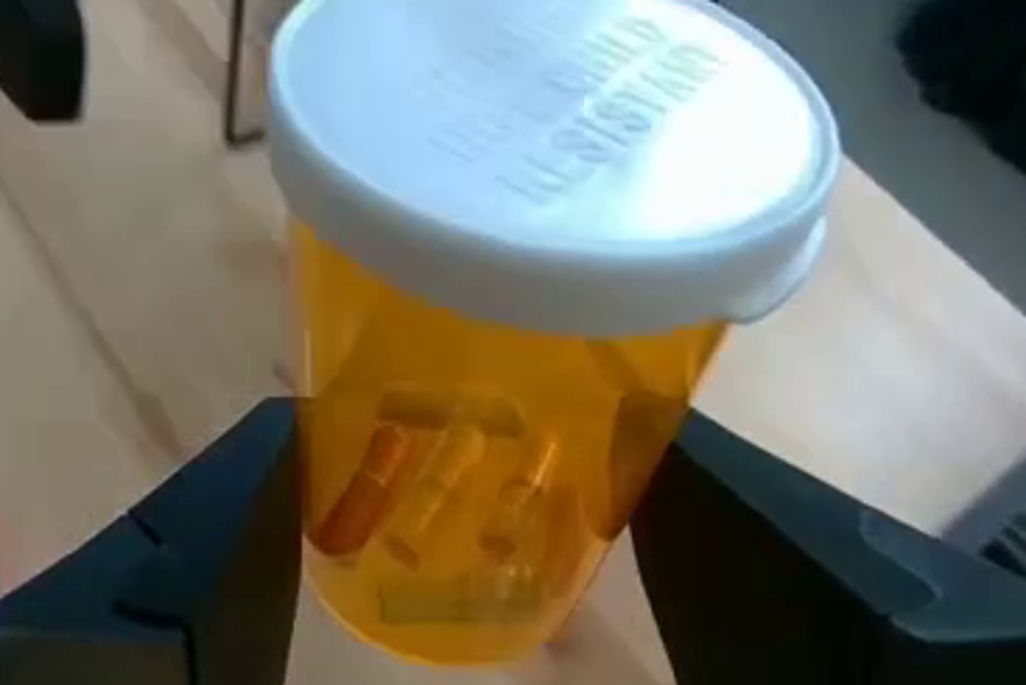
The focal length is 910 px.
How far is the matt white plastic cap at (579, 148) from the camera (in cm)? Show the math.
Real span ≈ 3.9 cm
Opposite edges: (271, 87), (825, 198)
Span in the image = √((825 - 271)² + (198 - 87)²) = 565 px
Distance = focal length × real span / span in the image = 910 × 3.9 / 565 = 6.3 cm
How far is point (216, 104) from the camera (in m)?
0.57
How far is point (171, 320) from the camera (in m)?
0.46
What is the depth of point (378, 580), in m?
0.09
